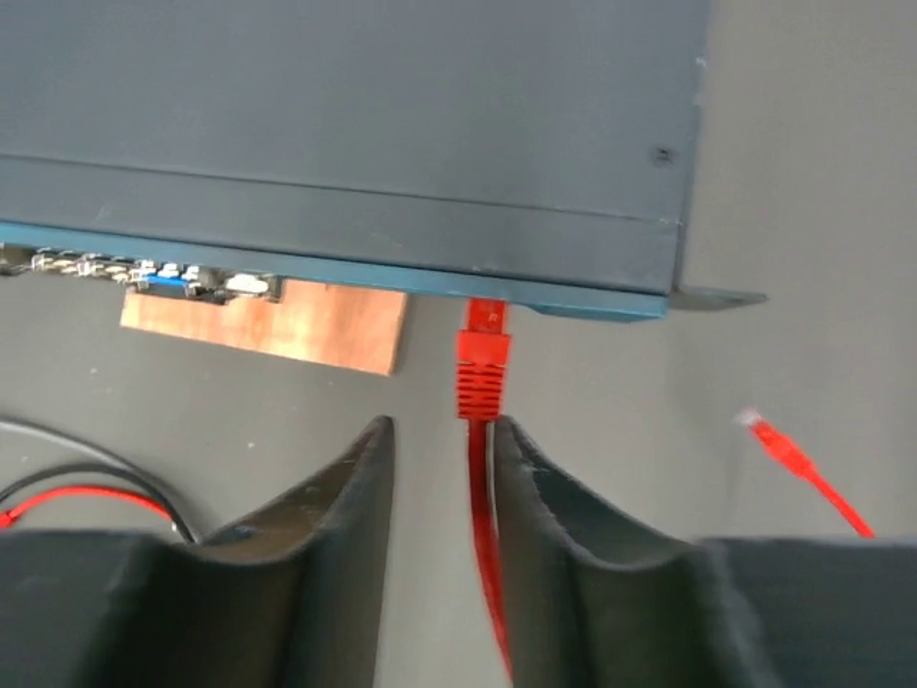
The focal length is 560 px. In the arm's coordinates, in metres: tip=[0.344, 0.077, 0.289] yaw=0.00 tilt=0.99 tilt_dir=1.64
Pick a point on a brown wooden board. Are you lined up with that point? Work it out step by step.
Brown wooden board: at (323, 323)
Spot straight below the gripper: (485, 419)
Gap right in the picture ≈ -0.123 m
Gap up in the picture ≈ 0.072 m
Picture right, in the arm's axes = (cos(yaw), sin(yaw)) = (cos(0.00), sin(0.00)) = (1.000, 0.000)
Picture up, in the arm's axes = (-sin(yaw), cos(yaw)) = (0.000, 1.000)
Move = gap right · picture right + gap up · picture up = -0.123 · (1.000, 0.000) + 0.072 · (0.000, 1.000) = (-0.123, 0.072) m
Goal = tip + move = (0.344, 0.077) + (-0.123, 0.072) = (0.221, 0.149) m
Distance to move = √((-0.123)² + 0.072²) = 0.143 m
Lined up (within 0.02 m)? 0.143 ≥ 0.02, so no
